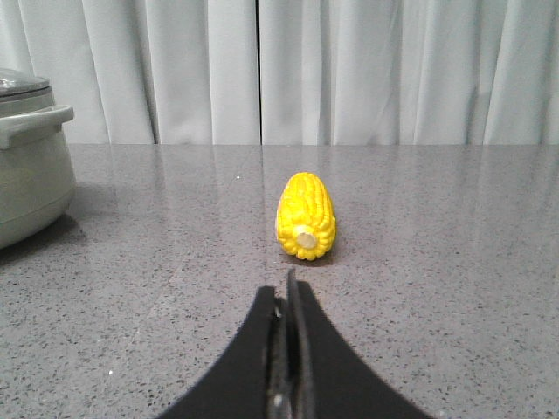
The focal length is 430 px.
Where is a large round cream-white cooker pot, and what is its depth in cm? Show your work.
Pixel: (37, 181)
Opposite edges: (37, 78), (37, 230)
Size in pixels = 230 - 78 = 152 px
Physical size ~ 14.1 cm
Depth = focal length * physical size / size in pixels = 430 * 14.1 / 152 = 39.9 cm
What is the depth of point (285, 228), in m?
0.35
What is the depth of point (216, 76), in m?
0.74
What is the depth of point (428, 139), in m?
0.74
